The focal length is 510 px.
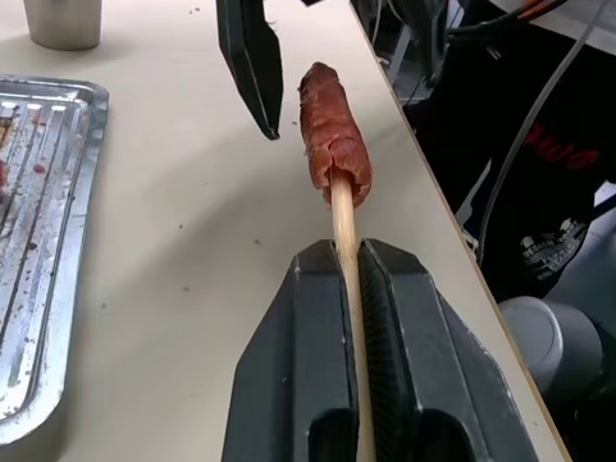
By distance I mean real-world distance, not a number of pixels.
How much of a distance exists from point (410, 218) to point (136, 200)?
152 mm

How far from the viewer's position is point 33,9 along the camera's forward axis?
1.207 ft

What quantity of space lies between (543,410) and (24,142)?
28.4 cm

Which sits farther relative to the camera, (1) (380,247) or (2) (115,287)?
(2) (115,287)

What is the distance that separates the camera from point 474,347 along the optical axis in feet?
0.223

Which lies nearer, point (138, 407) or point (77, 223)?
point (138, 407)

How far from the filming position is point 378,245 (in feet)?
0.299

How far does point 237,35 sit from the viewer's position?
19.3cm

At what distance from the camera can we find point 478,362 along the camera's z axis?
6.6 cm

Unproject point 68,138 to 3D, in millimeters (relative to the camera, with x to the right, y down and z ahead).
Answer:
(-132, -51, 276)

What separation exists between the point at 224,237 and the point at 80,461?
0.120m

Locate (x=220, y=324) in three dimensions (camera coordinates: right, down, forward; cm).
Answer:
(-3.6, 3.8, 20.6)

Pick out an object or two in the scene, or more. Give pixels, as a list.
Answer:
- wooden skewer [346, 252]

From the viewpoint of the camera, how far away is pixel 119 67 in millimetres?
384

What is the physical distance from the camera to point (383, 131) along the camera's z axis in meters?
0.384

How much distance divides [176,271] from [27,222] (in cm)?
6.9

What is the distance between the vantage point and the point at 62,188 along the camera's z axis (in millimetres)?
242

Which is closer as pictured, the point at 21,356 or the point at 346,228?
the point at 346,228
